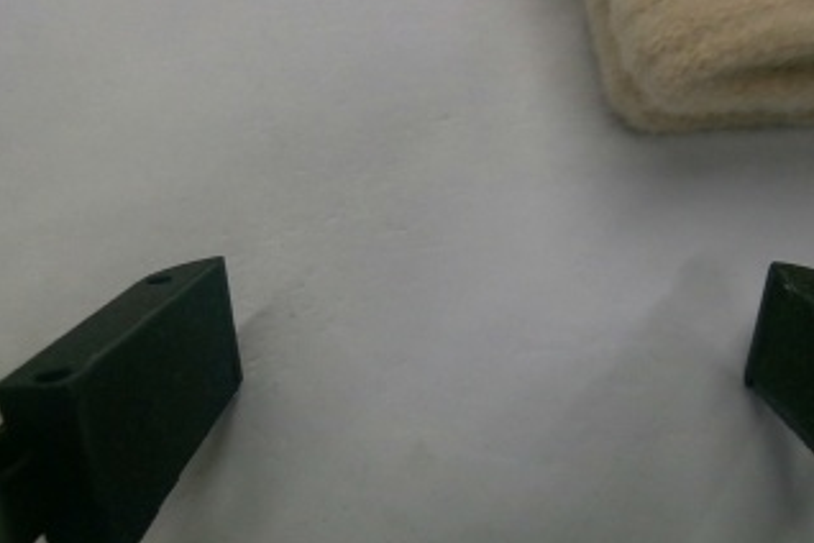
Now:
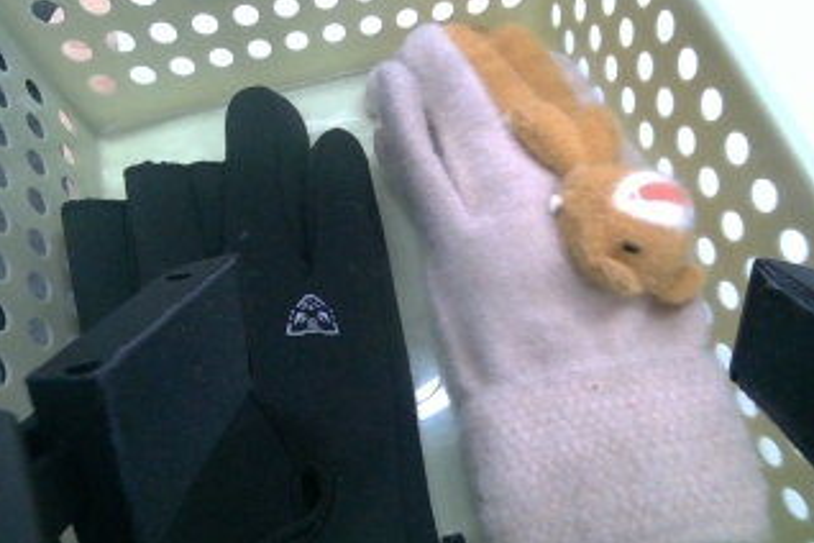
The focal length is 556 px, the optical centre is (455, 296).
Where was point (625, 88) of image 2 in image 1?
out of view
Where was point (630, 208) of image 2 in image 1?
out of view
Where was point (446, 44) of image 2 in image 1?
out of view
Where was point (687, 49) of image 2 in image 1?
out of view
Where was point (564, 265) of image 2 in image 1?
out of view
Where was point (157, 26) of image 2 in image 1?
out of view
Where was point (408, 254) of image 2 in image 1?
out of view
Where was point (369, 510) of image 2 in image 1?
out of view
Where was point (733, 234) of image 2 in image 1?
out of view
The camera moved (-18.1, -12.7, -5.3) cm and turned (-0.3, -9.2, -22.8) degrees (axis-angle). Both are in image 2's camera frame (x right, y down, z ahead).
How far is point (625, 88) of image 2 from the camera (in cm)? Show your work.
Match in image 1: out of view, so can't triangulate
Depth by eye ≈ 19.1 cm
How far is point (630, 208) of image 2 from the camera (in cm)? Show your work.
Match in image 1: out of view, so can't triangulate
Depth by eye ≈ 14.8 cm
